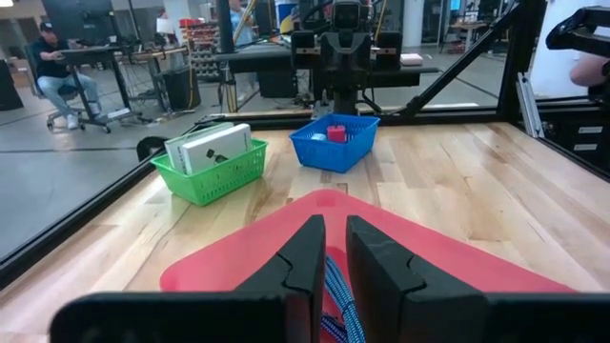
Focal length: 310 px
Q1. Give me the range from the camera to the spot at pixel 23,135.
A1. That's 304.2 centimetres.

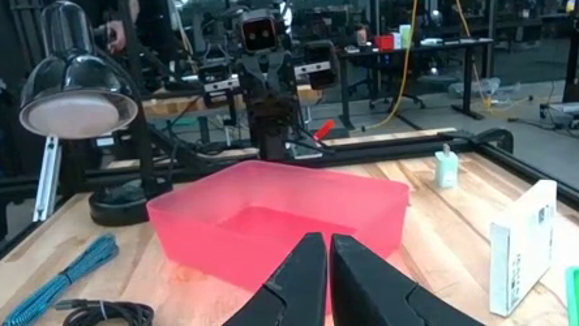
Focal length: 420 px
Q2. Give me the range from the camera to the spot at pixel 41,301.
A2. That's 40.9 centimetres.

